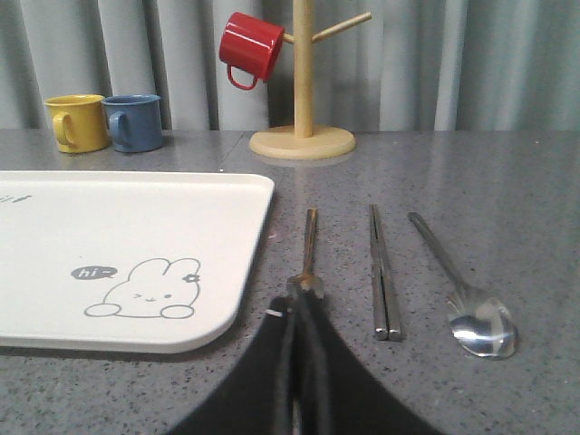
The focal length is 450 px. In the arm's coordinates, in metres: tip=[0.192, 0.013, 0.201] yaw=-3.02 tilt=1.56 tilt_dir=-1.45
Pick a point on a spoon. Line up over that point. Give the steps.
Spoon: pixel (470, 312)
Going straight down, the gripper lands: below the picture
Gap right in the picture ≈ 0.103 m
Gap up in the picture ≈ 0.133 m
Picture right, in the arm's axes = (cos(yaw), sin(yaw)) = (cos(-3.02), sin(-3.02)) = (-0.993, -0.121)
Picture up, in the arm's axes = (-sin(yaw), cos(yaw)) = (0.121, -0.993)
Move = gap right × picture right + gap up × picture up = 0.103 × (-0.993, -0.121) + 0.133 × (0.121, -0.993) = (-0.086, -0.145) m
Target = tip + move = (0.192, 0.013) + (-0.086, -0.145) = (0.106, -0.132) m
Length of the move = √((-0.086)² + (-0.145)²) = 0.169 m
Lined up before moving (within 0.02 m)? 0.169 ≥ 0.02, so no
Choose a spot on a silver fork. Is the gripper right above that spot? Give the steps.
Silver fork: pixel (309, 240)
Going straight down, the gripper lands: below the picture
Gap right in the picture ≈ 0.010 m
Gap up in the picture ≈ 0.224 m
Picture right, in the arm's axes = (cos(yaw), sin(yaw)) = (cos(-3.02), sin(-3.02)) = (-0.993, -0.121)
Picture up, in the arm's axes = (-sin(yaw), cos(yaw)) = (0.121, -0.993)
Move = gap right × picture right + gap up × picture up = 0.010 × (-0.993, -0.121) + 0.224 × (0.121, -0.993) = (0.017, -0.224) m
Target = tip + move = (0.192, 0.013) + (0.017, -0.224) = (0.209, -0.211) m
Length of the move = √(0.017² + (-0.224)²) = 0.225 m
Lined up (within 0.02 m)? 0.225 ≥ 0.02, so no
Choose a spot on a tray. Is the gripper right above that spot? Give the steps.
Tray: pixel (137, 218)
Going straight down, the gripper lands: below the picture
Gap right in the picture ≈ -0.142 m
Gap up in the picture ≈ 0.270 m
Picture right, in the arm's axes = (cos(yaw), sin(yaw)) = (cos(-3.02), sin(-3.02)) = (-0.993, -0.121)
Picture up, in the arm's axes = (-sin(yaw), cos(yaw)) = (0.121, -0.993)
Move = gap right × picture right + gap up × picture up = -0.142 × (-0.993, -0.121) + 0.270 × (0.121, -0.993) = (0.174, -0.251) m
Target = tip + move = (0.192, 0.013) + (0.174, -0.251) = (0.366, -0.238) m
Length of the move = √(0.174² + (-0.251)²) = 0.305 m
Lined up (within 0.02 m)? 0.305 ≥ 0.02, so no
